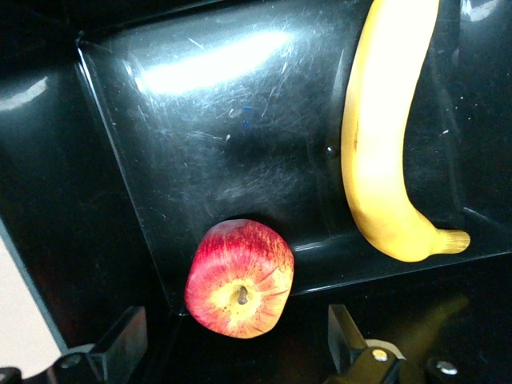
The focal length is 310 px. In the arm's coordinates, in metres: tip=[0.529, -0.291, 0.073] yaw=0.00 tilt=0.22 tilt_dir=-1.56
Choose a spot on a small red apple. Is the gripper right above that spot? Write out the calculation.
Small red apple: pixel (240, 278)
Spot straight below the gripper: (240, 290)
Error right in the image ≈ 0.000 m
Error up in the image ≈ 0.009 m
Image right, in the arm's axes = (cos(yaw), sin(yaw)) = (cos(0.00), sin(0.00)) = (1.000, 0.000)
Image up, in the arm's axes = (-sin(yaw), cos(yaw)) = (0.000, 1.000)
Move = error right × image right + error up × image up = 0.000 × (1.000, 0.000) + 0.009 × (0.000, 1.000) = (0.000, 0.009) m
New position = tip + move = (0.529, -0.291) + (0.000, 0.009) = (0.529, -0.282) m
Length of the move = √(0.000² + 0.009²) = 0.009 m
Lined up (within 0.02 m)? 0.009 < 0.02, so yes
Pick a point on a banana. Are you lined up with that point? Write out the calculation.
Banana: pixel (384, 144)
Spot straight below the gripper: (240, 290)
Error right in the image ≈ 0.087 m
Error up in the image ≈ 0.080 m
Image right, in the arm's axes = (cos(yaw), sin(yaw)) = (cos(0.00), sin(0.00)) = (1.000, 0.000)
Image up, in the arm's axes = (-sin(yaw), cos(yaw)) = (0.000, 1.000)
Move = error right × image right + error up × image up = 0.087 × (1.000, 0.000) + 0.080 × (0.000, 1.000) = (0.087, 0.080) m
New position = tip + move = (0.529, -0.291) + (0.087, 0.080) = (0.616, -0.211) m
Length of the move = √(0.087² + 0.080²) = 0.118 m
Lined up (within 0.02 m)? 0.118 ≥ 0.02, so no
